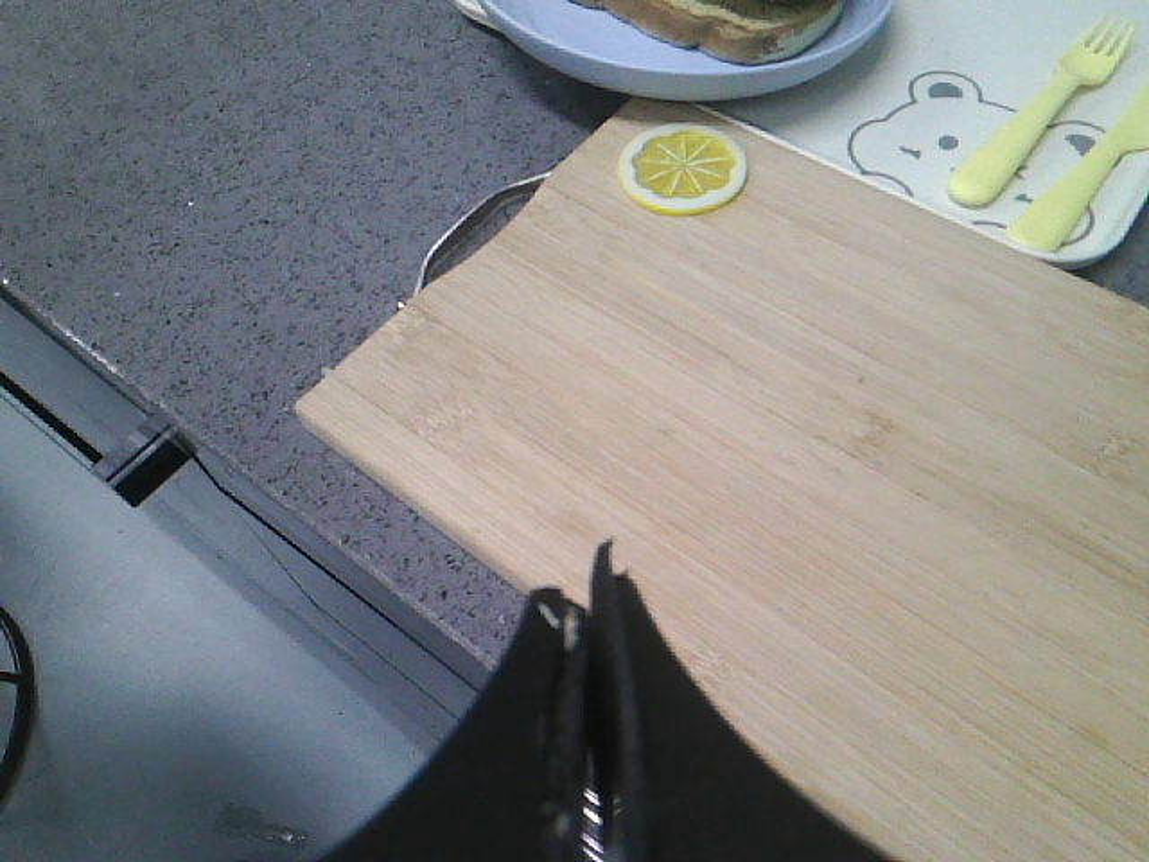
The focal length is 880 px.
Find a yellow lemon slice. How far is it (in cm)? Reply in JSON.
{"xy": [684, 169], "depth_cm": 40.5}
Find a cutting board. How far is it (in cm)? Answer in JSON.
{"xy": [848, 426], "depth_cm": 33.1}
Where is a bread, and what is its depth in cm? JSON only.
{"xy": [740, 31], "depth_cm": 43.1}
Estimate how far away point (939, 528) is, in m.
0.306
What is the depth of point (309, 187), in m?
0.439
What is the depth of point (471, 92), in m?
0.473
